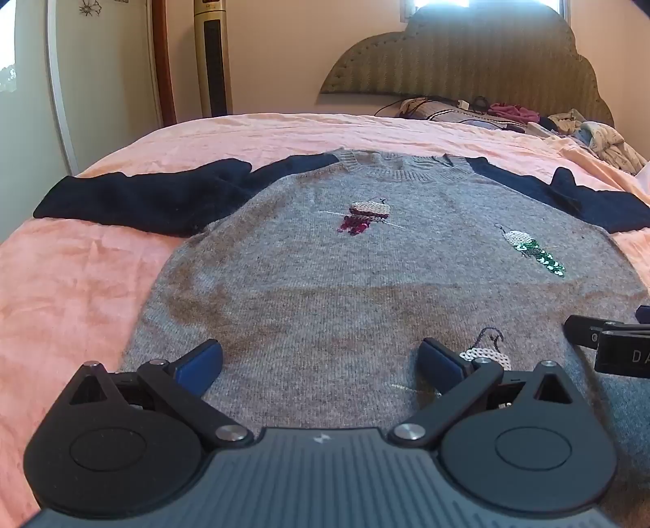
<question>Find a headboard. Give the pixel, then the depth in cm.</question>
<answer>x=467, y=57, 106.7cm</answer>
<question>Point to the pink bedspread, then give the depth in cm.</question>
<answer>x=73, y=276, 18.3cm</answer>
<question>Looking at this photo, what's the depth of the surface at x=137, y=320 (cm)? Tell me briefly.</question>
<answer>15.4cm.</answer>
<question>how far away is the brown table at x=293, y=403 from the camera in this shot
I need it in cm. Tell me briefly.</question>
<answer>I can't tell, because I don't see any brown table.</answer>
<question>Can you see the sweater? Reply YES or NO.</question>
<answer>YES.</answer>
